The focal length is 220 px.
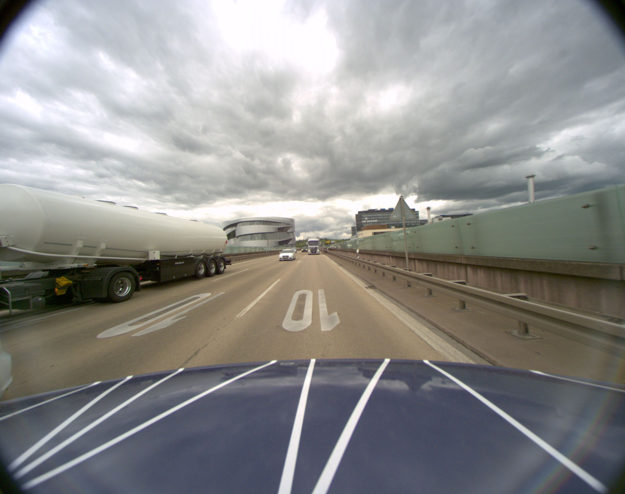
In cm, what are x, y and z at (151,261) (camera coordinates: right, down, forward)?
(-629, 47, 849)

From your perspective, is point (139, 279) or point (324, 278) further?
point (324, 278)

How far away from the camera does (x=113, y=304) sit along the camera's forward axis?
676cm

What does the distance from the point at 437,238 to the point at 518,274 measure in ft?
9.62

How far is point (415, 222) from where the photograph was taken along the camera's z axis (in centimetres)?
714

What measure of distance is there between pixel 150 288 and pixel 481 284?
1295 centimetres

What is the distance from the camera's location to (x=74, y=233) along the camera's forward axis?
19.6 ft

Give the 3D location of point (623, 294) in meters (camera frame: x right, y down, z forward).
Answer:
(3.88, 0.56, 2.75)

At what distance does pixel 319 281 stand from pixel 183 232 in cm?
701

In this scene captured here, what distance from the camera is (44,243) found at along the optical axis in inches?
214

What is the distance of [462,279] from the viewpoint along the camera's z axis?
5902mm

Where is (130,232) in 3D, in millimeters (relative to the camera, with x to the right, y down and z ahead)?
(-6414, -584, 7698)

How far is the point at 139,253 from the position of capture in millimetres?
8189

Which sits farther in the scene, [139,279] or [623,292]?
[139,279]

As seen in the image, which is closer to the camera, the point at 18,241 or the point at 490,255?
the point at 490,255

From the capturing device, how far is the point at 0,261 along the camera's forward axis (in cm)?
455

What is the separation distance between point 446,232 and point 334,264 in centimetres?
1401

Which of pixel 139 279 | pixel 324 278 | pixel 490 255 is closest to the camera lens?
pixel 490 255

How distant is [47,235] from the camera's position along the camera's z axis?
543 cm

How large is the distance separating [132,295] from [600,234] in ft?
36.5

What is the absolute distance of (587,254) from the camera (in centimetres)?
316

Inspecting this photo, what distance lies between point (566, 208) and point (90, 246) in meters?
10.9

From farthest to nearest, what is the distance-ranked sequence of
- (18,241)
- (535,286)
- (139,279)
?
(139,279) > (18,241) > (535,286)
